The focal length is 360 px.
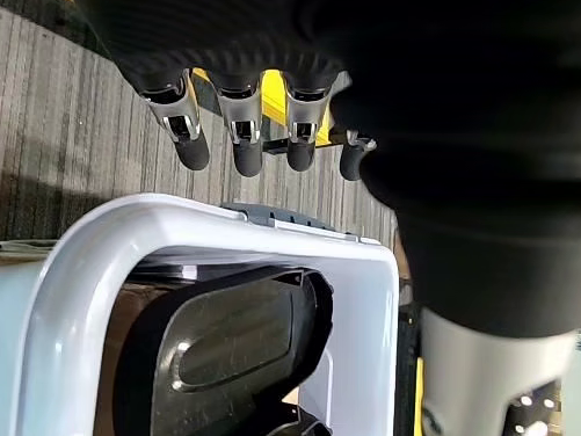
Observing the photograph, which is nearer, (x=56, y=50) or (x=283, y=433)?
(x=283, y=433)

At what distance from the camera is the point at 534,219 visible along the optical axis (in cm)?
5.3

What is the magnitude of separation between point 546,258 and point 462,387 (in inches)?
1.27

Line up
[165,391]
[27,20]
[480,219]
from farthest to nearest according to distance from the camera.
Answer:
[27,20]
[165,391]
[480,219]

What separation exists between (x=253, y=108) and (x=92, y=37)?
1.979 feet

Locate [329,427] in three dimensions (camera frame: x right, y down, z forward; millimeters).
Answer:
(49, 263, 441)

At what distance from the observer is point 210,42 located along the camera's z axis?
0.075 meters

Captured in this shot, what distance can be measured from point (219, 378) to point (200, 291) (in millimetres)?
91

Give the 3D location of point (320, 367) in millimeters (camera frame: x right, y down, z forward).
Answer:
(38, 191, 454)

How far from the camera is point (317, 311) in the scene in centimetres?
39.8

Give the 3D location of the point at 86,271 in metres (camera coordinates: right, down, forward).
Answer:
(-0.079, 0.021, 0.134)

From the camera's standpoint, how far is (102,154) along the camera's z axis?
608 mm

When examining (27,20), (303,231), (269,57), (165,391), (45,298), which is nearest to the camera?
(269,57)

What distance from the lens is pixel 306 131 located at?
164 mm

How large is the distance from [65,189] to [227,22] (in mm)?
593

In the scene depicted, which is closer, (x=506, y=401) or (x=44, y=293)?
(x=506, y=401)

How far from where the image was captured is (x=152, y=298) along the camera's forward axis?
22.4 centimetres

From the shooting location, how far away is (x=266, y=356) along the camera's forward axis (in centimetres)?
32.7

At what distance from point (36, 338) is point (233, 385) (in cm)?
19.7

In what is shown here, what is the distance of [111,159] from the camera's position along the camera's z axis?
2.039 ft

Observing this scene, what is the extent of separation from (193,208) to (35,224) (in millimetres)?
462

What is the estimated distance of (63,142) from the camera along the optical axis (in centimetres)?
55.6
